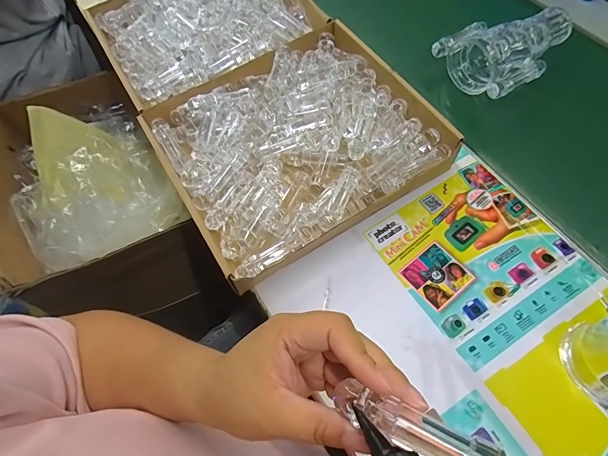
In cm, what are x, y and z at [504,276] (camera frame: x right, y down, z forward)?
(22.3, 5.4, 43.6)

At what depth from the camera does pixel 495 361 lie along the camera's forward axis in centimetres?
39.7

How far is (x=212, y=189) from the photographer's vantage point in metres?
0.464

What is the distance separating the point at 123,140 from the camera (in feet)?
2.636

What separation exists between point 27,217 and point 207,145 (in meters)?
0.389

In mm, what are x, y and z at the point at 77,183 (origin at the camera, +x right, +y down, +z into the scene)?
(-419, -82, 713)

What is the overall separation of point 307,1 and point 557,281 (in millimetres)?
525

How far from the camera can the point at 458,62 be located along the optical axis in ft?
1.869

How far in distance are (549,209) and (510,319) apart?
42.9cm

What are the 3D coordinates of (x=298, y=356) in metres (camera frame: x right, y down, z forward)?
(-0.003, 0.073, 0.221)

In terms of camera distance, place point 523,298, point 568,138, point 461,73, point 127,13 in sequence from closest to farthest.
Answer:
point 523,298, point 461,73, point 127,13, point 568,138

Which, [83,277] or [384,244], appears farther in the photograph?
[83,277]

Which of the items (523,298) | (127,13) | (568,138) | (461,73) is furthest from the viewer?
(568,138)

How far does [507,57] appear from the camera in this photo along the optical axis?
542mm

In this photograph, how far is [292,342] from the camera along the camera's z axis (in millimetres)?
216

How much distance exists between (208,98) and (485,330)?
0.415 m

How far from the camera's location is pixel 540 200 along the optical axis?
749 mm

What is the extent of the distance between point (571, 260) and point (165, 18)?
64.3 centimetres

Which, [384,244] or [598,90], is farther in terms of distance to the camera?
[598,90]

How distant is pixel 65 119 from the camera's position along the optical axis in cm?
77.2

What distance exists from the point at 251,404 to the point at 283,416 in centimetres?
2.2

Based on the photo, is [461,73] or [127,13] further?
[127,13]

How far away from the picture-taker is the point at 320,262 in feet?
1.501
